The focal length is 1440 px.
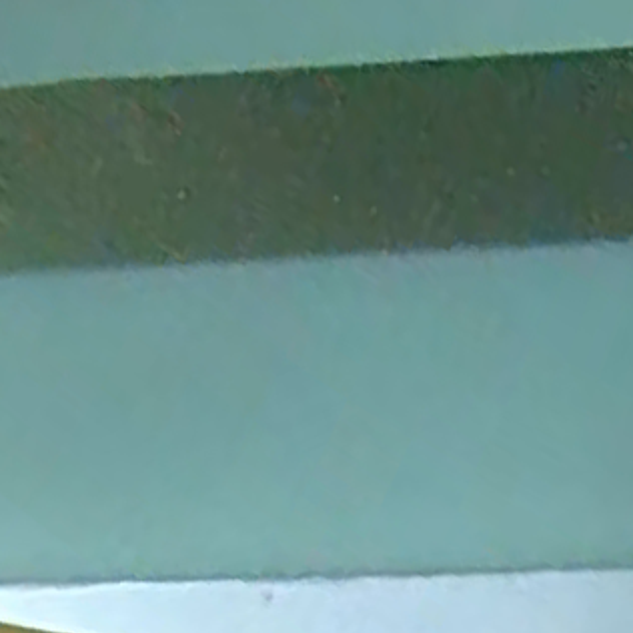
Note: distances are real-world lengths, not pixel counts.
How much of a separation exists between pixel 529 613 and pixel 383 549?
1.047 ft

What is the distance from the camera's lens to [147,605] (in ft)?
3.074

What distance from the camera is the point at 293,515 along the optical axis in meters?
1.225

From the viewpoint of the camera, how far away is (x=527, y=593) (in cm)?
93.1

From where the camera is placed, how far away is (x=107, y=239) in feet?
3.420

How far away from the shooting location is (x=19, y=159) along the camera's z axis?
0.930 metres

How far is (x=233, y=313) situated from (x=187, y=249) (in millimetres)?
89

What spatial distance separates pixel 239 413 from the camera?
1.210 meters

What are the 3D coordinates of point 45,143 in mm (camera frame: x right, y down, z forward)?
(-178, -114, 934)

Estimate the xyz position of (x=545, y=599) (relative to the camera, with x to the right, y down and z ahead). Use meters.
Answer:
(0.146, 0.180, 0.927)

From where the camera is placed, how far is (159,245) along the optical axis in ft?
3.475

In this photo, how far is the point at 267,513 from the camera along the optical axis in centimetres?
122.3

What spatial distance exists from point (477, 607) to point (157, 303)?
1.154 feet

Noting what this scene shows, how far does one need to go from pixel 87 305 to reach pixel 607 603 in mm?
437

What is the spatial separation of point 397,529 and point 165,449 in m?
0.207

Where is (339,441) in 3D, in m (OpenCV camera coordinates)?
(0.019, 0.104, 1.201)

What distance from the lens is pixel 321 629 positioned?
3.011ft
